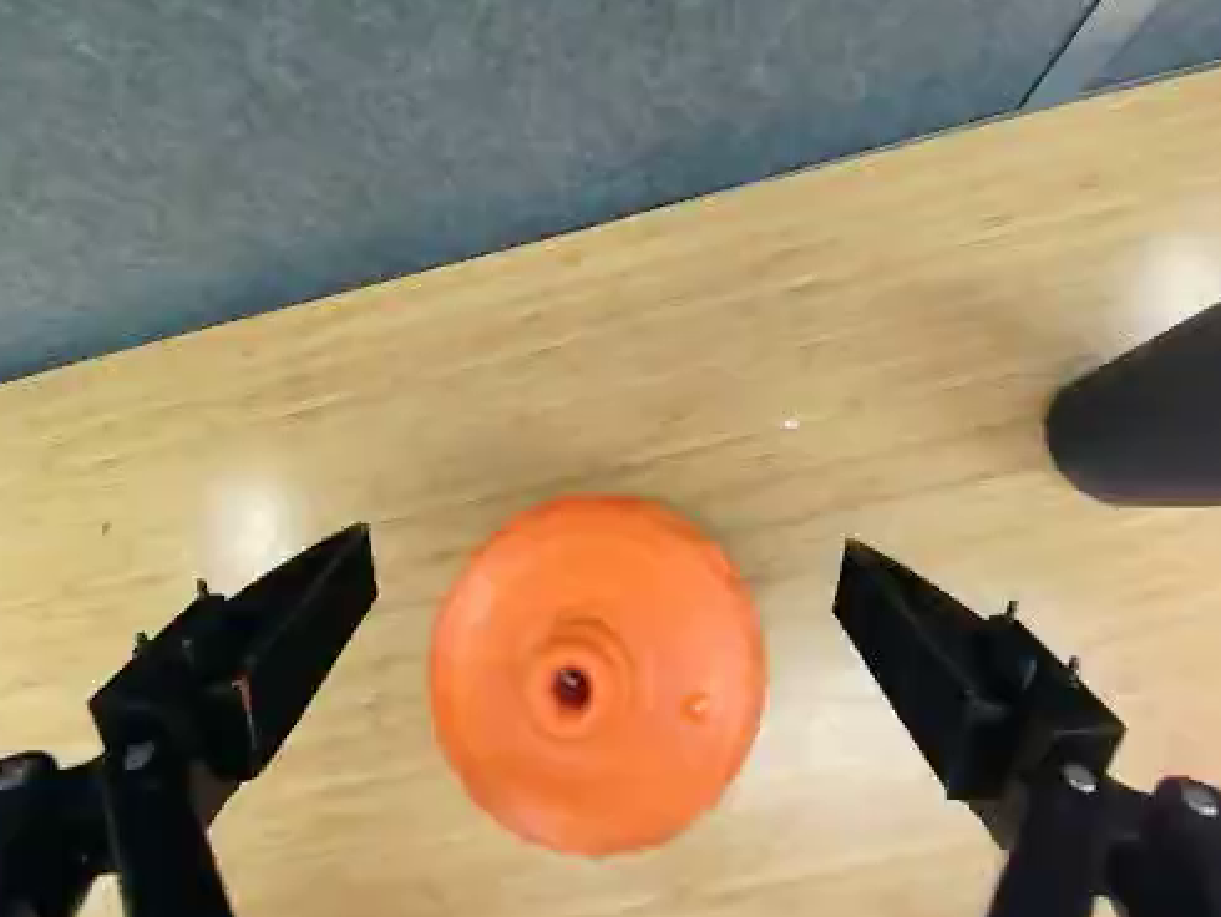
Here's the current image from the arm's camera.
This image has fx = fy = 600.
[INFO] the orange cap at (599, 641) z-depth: 11 centimeters.
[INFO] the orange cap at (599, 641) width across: 7 centimeters.
